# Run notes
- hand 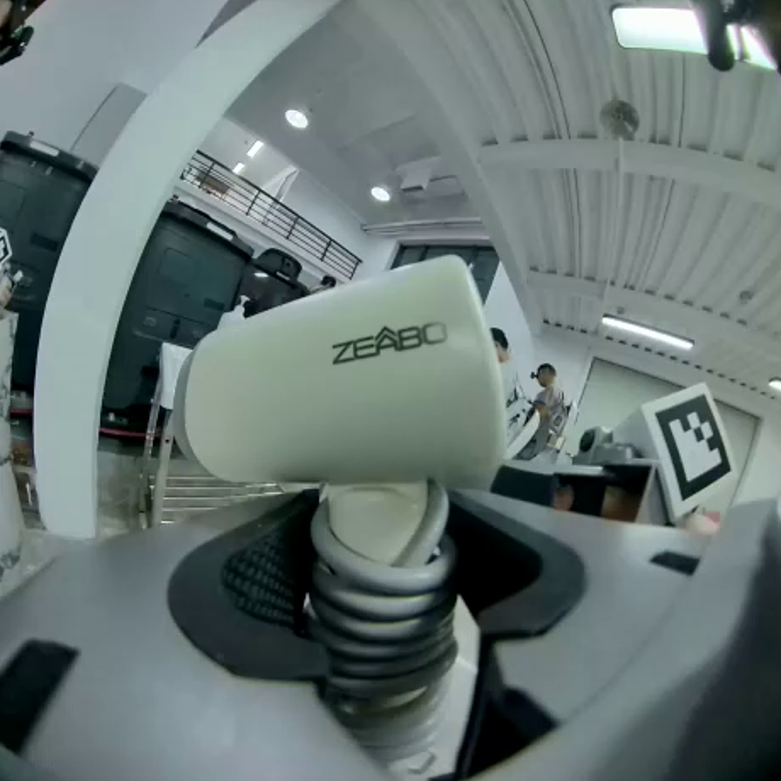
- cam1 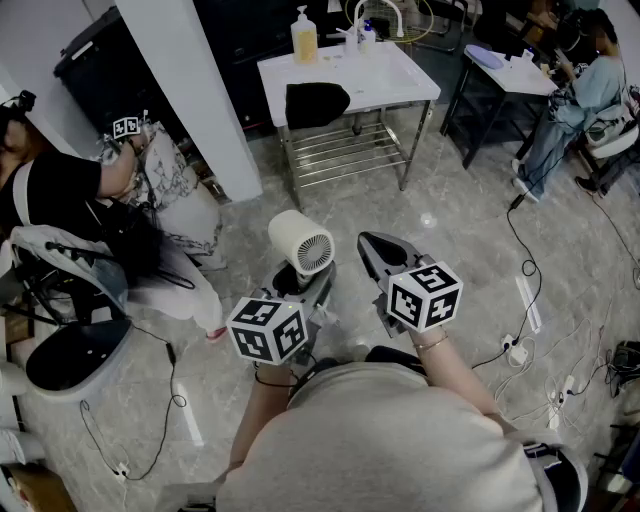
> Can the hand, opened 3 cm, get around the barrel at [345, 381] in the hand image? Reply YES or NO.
NO.
